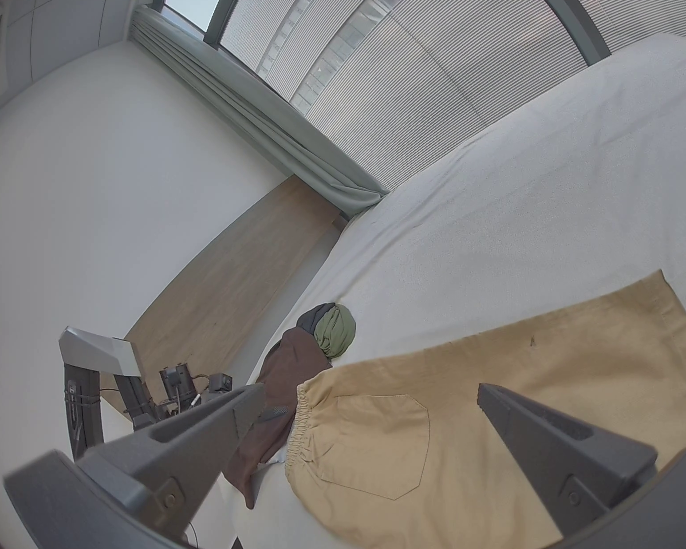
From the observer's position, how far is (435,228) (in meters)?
0.521

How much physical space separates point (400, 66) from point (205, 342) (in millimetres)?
1487

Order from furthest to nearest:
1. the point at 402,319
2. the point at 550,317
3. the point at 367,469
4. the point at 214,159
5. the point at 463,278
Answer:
the point at 214,159
the point at 402,319
the point at 463,278
the point at 367,469
the point at 550,317

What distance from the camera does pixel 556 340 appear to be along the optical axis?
0.149 meters

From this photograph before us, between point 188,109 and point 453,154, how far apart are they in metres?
1.578

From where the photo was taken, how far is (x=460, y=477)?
0.491 feet

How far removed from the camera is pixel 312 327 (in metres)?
0.580

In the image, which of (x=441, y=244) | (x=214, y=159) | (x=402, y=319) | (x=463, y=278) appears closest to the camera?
(x=463, y=278)

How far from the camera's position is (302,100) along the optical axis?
113.0 cm

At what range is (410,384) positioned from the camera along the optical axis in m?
0.240

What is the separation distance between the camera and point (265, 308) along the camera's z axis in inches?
40.38

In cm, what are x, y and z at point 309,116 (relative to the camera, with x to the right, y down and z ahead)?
(-21.0, -90.9, 117.3)

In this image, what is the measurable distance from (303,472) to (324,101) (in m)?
1.470

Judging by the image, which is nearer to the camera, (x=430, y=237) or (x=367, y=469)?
(x=367, y=469)

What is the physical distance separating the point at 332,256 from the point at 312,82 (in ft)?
3.182

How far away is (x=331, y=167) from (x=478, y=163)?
85.0 centimetres

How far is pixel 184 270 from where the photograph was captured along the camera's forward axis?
894mm

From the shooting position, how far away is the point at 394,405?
0.246 metres

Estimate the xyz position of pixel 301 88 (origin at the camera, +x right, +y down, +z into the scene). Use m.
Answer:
(-0.263, -1.045, 1.083)

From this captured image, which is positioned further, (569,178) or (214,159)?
(214,159)

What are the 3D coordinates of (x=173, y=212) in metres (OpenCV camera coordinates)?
(-0.818, -0.291, 0.958)

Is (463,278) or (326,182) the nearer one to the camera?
(463,278)

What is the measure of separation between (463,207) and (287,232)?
0.943 meters
